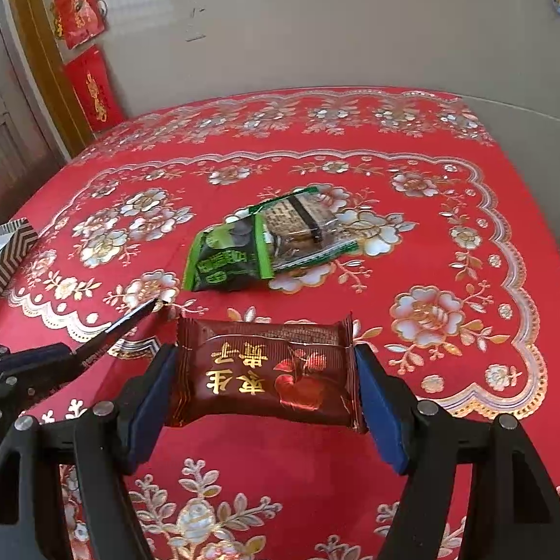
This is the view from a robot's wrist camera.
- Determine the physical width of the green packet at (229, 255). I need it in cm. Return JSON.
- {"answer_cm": 6.1}
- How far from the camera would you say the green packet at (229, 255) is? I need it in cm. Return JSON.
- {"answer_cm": 19.8}
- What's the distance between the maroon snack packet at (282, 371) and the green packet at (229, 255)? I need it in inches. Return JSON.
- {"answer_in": 4.3}
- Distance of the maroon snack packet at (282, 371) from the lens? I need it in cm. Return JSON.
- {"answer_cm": 10.3}
